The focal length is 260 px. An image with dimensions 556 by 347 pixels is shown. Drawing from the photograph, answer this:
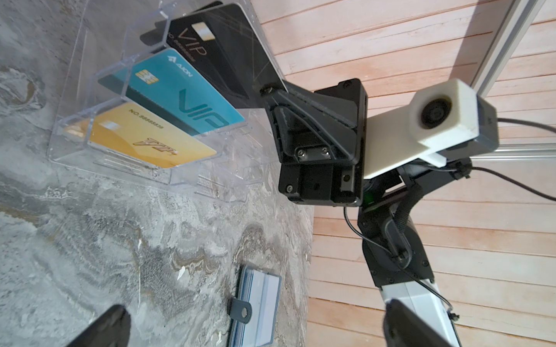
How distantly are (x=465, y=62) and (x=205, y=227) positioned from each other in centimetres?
59.4

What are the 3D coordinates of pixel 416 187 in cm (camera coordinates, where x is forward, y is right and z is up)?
(28.3, 14.1, -1.4)

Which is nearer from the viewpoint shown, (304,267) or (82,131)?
(82,131)

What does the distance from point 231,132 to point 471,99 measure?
0.247 m

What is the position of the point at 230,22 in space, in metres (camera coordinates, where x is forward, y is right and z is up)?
(0.130, -0.025, 0.072)

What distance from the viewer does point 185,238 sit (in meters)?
0.251

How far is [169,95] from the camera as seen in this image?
0.161m

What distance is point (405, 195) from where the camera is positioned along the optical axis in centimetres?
28.8

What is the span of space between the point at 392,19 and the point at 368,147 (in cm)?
35.7

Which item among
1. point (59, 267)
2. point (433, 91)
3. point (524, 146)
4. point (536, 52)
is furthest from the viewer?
point (524, 146)

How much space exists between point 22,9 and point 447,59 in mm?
650

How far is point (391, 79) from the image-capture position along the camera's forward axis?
610 mm

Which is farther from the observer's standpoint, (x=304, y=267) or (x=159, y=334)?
(x=304, y=267)

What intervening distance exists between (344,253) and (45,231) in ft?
2.742

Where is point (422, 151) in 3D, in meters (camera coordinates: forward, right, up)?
(0.187, 0.097, 0.014)

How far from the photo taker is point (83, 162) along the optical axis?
156 millimetres

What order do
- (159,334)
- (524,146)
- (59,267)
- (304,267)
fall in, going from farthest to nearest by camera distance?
(524,146) → (304,267) → (159,334) → (59,267)

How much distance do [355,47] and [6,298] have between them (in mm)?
579

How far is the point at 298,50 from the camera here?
53.6cm

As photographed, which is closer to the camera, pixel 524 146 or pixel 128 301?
pixel 128 301

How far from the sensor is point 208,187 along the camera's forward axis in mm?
287

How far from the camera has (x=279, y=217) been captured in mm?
525

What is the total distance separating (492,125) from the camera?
17.8cm
